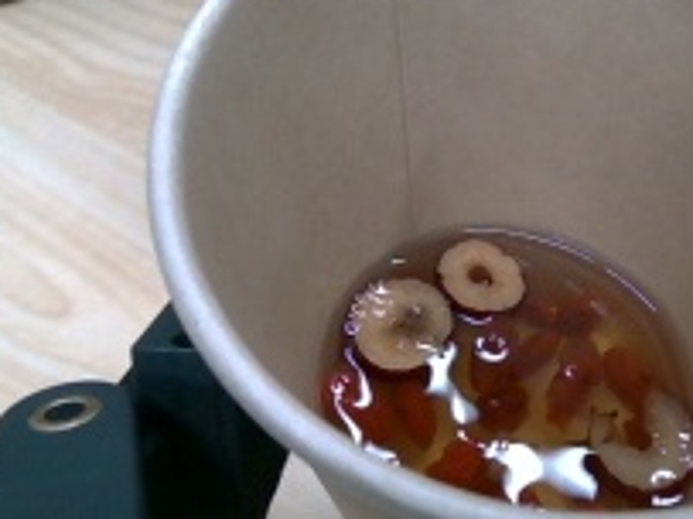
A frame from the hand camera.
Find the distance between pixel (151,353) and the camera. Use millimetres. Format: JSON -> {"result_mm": 77}
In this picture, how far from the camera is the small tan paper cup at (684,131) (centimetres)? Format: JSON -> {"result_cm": 9.5}
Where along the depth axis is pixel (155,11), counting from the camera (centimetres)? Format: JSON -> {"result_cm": 24.9}
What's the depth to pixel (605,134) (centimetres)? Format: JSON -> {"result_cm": 10.8}
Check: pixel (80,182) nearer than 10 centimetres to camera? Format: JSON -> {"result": false}
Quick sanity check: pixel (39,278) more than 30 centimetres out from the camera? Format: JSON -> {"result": false}
